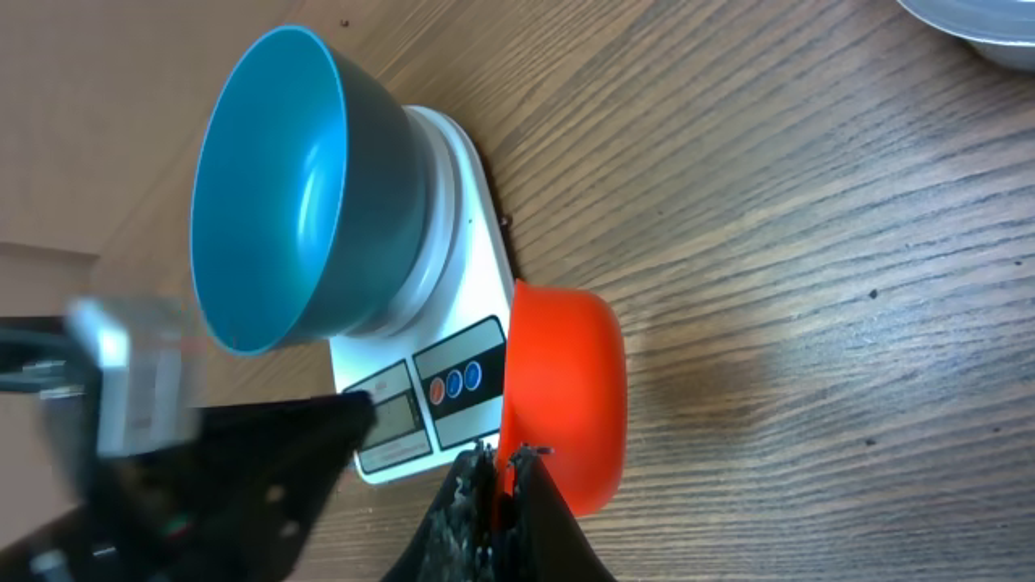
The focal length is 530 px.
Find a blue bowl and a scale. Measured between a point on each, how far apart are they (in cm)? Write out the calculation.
Blue bowl: pixel (311, 194), depth ≈ 34.1 cm
Scale: pixel (422, 358), depth ≈ 29.4 cm
Offset in the image plane ≈ 12.8 cm
Depth offset = 34.1 - 29.4 = 4.7 cm
Total distance = sqrt(offset in the image plane^2 + depth offset^2) = sqrt(12.8^2 + 4.7^2) = 13.6 cm
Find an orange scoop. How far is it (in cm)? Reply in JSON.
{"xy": [566, 353], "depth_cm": 12.6}
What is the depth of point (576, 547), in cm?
6.1
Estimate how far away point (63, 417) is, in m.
0.153
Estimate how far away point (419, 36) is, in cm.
36.1
